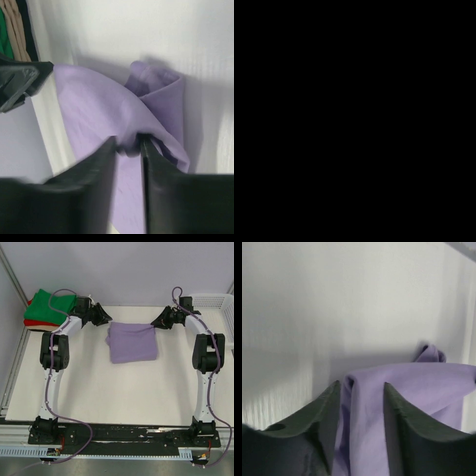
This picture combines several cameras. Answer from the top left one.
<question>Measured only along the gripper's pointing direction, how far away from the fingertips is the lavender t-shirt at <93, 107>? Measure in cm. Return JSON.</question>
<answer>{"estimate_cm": 6.5}</answer>
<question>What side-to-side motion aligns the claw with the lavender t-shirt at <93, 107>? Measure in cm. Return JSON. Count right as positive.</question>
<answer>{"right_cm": -3.9}</answer>
